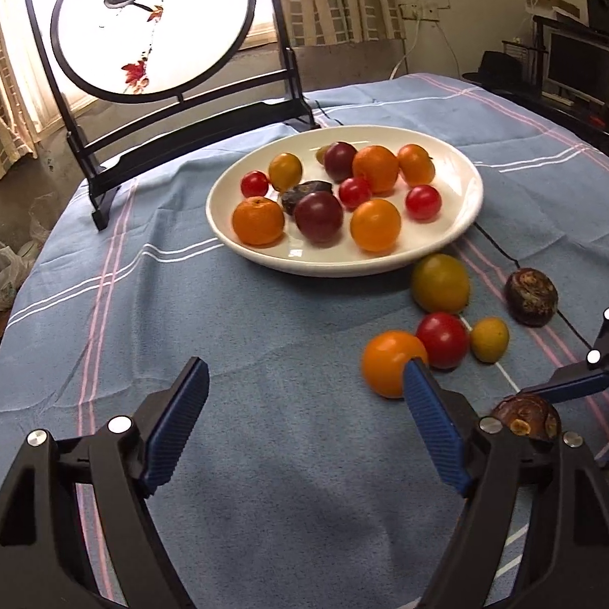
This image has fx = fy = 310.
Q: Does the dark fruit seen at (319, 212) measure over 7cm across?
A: No
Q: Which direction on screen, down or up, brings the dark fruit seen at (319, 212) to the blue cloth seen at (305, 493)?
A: Down
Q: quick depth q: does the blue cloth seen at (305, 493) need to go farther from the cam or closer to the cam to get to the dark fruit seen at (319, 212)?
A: Farther
